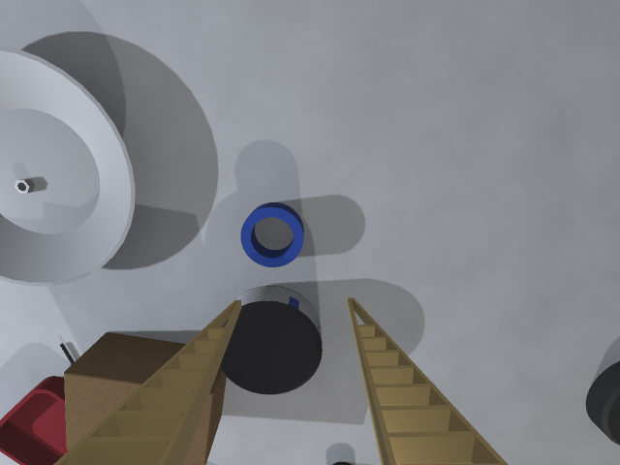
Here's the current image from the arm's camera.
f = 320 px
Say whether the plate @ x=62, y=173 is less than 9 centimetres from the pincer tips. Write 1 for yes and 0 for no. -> 0
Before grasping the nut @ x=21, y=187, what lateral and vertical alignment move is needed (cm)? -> left by 20.9, up by 4.8
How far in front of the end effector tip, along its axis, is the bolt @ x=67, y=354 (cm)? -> 9.2
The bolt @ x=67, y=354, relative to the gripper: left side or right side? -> left
